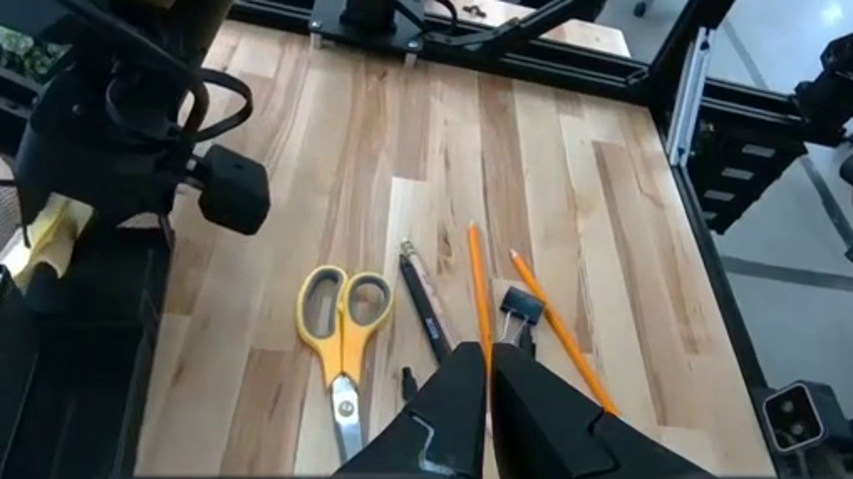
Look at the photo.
To be level with the dark pen at pixel (x=423, y=307), the gripper must still advance 0.30 meters.
Centering the tool tip on the dark pen at pixel (x=423, y=307) calls for a sideways translation of 0.03 meters to the left.
I need to move sideways to line up with the scissors at pixel (x=342, y=332), and the move is 0.09 meters to the left.
The axial distance from the jaws to the scissors at pixel (x=342, y=332) is 0.26 meters.
